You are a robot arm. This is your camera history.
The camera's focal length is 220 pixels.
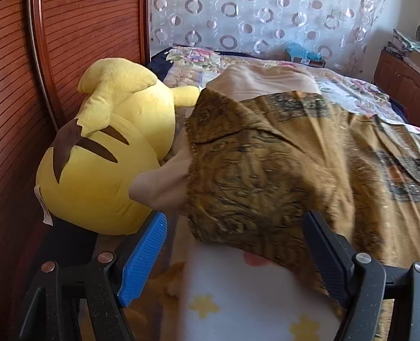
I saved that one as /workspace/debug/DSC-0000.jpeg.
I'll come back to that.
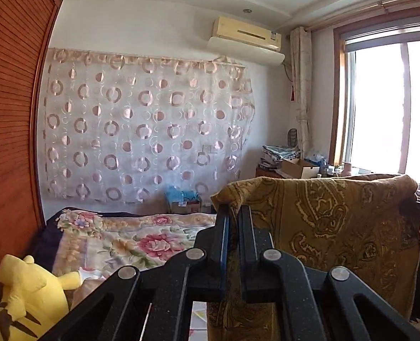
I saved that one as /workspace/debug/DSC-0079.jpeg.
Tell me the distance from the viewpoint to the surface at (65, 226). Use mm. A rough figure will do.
From the lens, the surface at (65, 226) is about 1073 mm away.
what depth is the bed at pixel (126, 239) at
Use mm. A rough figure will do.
The estimated depth of the bed at pixel (126, 239) from the camera is 1158 mm.
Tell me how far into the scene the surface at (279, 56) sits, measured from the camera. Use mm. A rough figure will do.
The range from the camera to the surface at (279, 56) is 2026 mm.
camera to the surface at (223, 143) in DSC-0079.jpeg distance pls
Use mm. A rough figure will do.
Judging by eye, the surface at (223, 143) in DSC-0079.jpeg is 2269 mm from the camera.
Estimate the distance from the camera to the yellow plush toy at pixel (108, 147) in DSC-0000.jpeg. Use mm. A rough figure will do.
The range from the camera to the yellow plush toy at pixel (108, 147) in DSC-0000.jpeg is 347 mm.
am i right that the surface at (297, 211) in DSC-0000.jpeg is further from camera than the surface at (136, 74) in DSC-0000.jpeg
No.
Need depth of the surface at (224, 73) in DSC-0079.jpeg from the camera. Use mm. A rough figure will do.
The photo places the surface at (224, 73) in DSC-0079.jpeg at a depth of 2120 mm.
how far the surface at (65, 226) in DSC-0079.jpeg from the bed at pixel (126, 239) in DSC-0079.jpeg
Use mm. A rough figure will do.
Taking depth into account, the surface at (65, 226) in DSC-0079.jpeg and the bed at pixel (126, 239) in DSC-0079.jpeg are 389 mm apart.
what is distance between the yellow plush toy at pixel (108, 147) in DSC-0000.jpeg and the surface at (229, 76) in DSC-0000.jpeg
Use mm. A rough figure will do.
distance from the yellow plush toy at pixel (108, 147) in DSC-0000.jpeg to the surface at (229, 76) in DSC-0000.jpeg is roughly 227 mm
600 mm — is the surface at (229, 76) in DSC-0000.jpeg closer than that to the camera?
Yes.
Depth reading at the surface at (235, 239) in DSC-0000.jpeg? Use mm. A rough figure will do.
The photo places the surface at (235, 239) in DSC-0000.jpeg at a depth of 149 mm.
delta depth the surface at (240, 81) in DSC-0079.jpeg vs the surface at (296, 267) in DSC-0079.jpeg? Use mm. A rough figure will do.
The depth of the surface at (240, 81) in DSC-0079.jpeg exceeds that of the surface at (296, 267) in DSC-0079.jpeg by 2124 mm.
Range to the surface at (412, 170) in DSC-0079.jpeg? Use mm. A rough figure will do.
The estimated depth of the surface at (412, 170) in DSC-0079.jpeg from the camera is 1214 mm.
